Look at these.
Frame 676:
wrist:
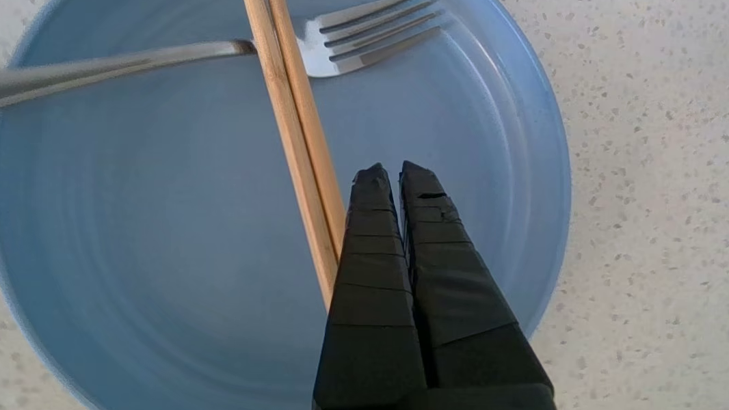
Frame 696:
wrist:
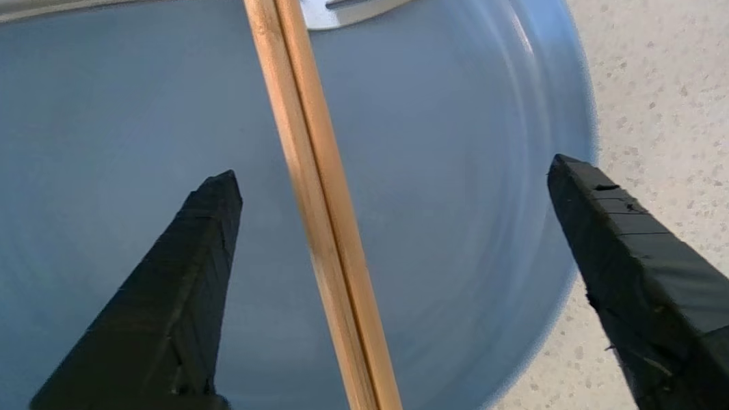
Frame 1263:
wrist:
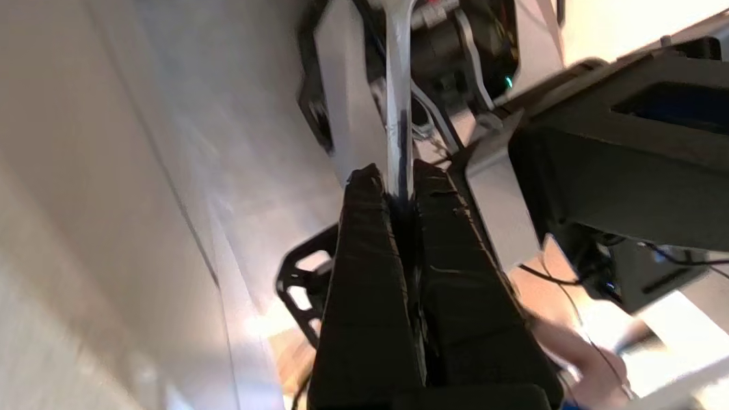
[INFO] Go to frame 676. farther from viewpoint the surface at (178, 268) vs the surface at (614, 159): the surface at (614, 159)
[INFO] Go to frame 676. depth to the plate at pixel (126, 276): 16.5 cm
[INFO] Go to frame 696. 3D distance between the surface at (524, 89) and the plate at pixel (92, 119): 15.2 cm
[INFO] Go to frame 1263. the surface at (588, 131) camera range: 41.4 cm
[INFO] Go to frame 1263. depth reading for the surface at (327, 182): 132.1 cm
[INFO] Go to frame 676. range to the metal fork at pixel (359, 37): 18.9 cm
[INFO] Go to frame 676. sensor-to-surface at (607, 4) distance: 23.1 cm
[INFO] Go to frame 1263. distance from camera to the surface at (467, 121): 94.2 cm
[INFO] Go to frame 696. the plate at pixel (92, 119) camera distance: 13.6 cm
